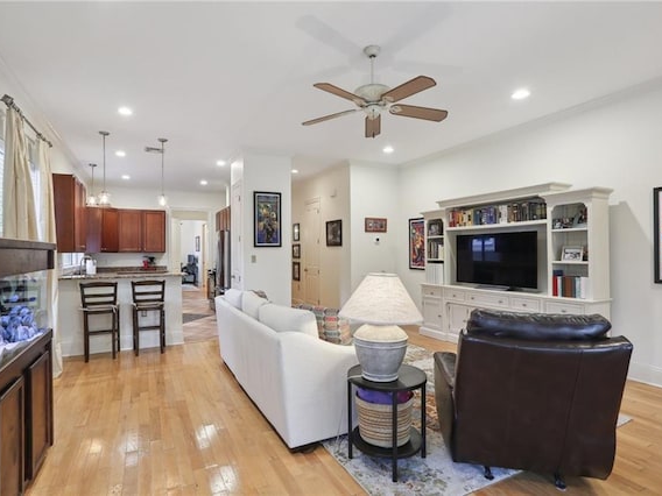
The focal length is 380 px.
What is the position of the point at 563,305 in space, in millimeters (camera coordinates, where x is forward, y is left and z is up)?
(3987, -2421, -601)

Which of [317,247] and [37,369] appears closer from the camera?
[37,369]

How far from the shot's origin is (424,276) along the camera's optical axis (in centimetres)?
612

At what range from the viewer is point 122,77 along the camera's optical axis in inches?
130

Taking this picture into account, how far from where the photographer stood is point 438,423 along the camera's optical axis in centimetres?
273

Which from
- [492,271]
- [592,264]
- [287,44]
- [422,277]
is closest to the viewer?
[287,44]

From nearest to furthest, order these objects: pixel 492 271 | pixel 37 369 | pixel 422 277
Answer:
pixel 37 369 → pixel 492 271 → pixel 422 277

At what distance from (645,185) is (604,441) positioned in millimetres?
2873

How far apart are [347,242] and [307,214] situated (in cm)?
191

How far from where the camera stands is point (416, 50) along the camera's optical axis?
2959mm

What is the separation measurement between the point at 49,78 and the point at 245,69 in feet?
5.79

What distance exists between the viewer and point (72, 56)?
293cm

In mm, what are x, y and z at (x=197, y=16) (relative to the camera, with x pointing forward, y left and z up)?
(2475, 884, 1530)

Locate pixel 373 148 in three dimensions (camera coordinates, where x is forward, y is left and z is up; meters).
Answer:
(5.78, -0.65, 1.52)

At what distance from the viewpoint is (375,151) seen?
19.7 feet

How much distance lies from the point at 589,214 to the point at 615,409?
8.10ft

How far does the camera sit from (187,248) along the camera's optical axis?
46.4 ft

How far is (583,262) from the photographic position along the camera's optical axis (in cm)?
390

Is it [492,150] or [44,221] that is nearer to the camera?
[44,221]

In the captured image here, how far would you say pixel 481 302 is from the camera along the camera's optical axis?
191 inches

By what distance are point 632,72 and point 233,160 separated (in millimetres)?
5073

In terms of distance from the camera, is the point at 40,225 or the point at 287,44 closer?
the point at 287,44

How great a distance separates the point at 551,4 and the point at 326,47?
1.50 metres
